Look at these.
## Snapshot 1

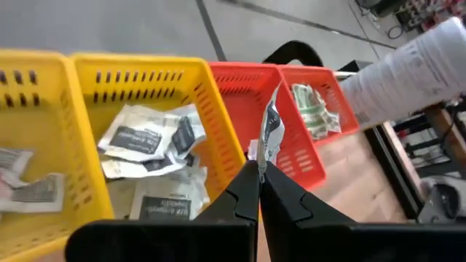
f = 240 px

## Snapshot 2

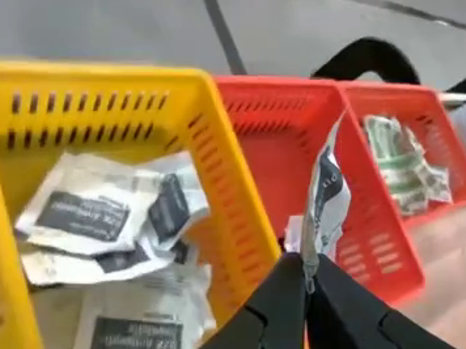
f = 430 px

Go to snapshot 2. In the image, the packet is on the left.
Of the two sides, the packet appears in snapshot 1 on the left.
